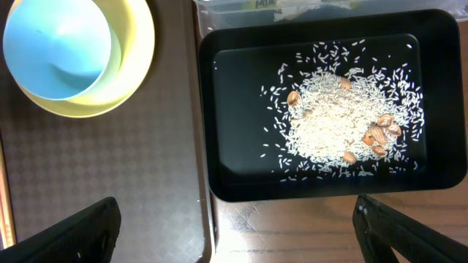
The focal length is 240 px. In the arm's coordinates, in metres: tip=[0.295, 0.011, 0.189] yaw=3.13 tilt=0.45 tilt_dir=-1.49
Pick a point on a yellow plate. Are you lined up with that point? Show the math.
Yellow plate: at (127, 13)
Spot straight below the gripper: (239, 162)
Error right in the image ≈ -0.136 m
Error up in the image ≈ 0.179 m
Image right, in the arm's axes = (cos(yaw), sin(yaw)) = (cos(3.13), sin(3.13)) = (-1.000, 0.012)
Image up, in the arm's axes = (-sin(yaw), cos(yaw)) = (-0.012, -1.000)
Move = error right × image right + error up × image up = -0.136 × (-1.000, 0.012) + 0.179 × (-0.012, -1.000) = (0.134, -0.181) m
Target = tip + move = (0.295, 0.011) + (0.134, -0.181) = (0.429, -0.170) m
Length of the move = √(0.134² + (-0.181)²) = 0.225 m
Lined up (within 0.02 m)? 0.225 ≥ 0.02, so no
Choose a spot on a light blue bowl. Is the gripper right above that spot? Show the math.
Light blue bowl: at (57, 43)
Spot straight below the gripper: (239, 162)
Error right in the image ≈ -0.230 m
Error up in the image ≈ 0.147 m
Image right, in the arm's axes = (cos(yaw), sin(yaw)) = (cos(3.13), sin(3.13)) = (-1.000, 0.012)
Image up, in the arm's axes = (-sin(yaw), cos(yaw)) = (-0.012, -1.000)
Move = error right × image right + error up × image up = -0.230 × (-1.000, 0.012) + 0.147 × (-0.012, -1.000) = (0.228, -0.150) m
Target = tip + move = (0.295, 0.011) + (0.228, -0.150) = (0.523, -0.139) m
Length of the move = √(0.228² + (-0.150)²) = 0.273 m
Lined up (within 0.02 m)? 0.273 ≥ 0.02, so no
